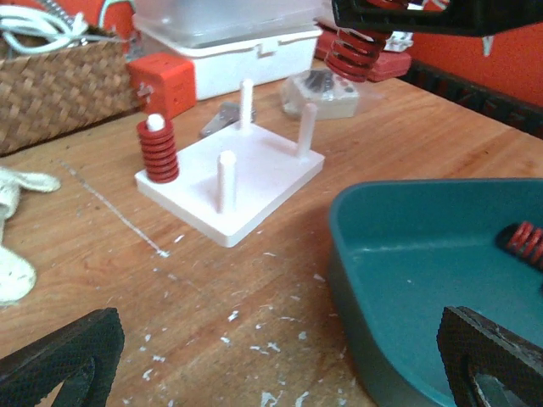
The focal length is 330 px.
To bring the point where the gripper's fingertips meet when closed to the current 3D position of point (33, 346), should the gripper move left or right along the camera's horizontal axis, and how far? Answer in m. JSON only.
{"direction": "left", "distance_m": 0.052}

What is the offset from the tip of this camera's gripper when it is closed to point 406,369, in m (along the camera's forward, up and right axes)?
(0.050, -0.038, 0.057)

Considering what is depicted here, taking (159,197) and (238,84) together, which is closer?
(159,197)

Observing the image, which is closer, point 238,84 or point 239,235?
point 239,235

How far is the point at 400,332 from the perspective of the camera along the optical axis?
229mm

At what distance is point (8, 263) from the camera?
22.4cm

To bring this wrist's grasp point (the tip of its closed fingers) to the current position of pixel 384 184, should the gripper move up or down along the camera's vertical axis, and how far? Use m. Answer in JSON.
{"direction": "up", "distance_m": 0.051}

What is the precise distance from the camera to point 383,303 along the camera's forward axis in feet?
0.804

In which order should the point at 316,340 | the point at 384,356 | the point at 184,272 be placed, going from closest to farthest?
the point at 384,356
the point at 316,340
the point at 184,272

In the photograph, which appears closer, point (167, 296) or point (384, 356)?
point (384, 356)

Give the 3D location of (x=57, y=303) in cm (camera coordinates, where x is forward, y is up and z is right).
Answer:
(22.1, -6.5, -14.9)

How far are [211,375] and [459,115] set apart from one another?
530 millimetres

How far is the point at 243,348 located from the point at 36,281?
156 mm

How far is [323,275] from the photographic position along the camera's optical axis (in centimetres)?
26.3

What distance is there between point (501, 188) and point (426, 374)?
0.168 meters

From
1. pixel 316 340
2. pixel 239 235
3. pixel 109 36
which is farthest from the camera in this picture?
pixel 109 36

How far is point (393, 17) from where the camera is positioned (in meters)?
0.162

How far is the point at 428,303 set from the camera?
249 millimetres

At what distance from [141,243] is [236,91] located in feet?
1.026

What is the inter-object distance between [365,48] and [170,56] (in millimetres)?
317

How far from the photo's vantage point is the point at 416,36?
2.149ft

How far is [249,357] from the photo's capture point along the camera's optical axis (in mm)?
209

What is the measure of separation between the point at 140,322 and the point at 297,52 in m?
0.474

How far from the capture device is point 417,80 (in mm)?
652

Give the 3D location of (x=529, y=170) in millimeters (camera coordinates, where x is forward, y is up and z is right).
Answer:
(424, 49, 328)

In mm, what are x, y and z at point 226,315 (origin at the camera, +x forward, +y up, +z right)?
(228, -75, -35)

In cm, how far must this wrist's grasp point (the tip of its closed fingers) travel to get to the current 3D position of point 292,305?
15.0
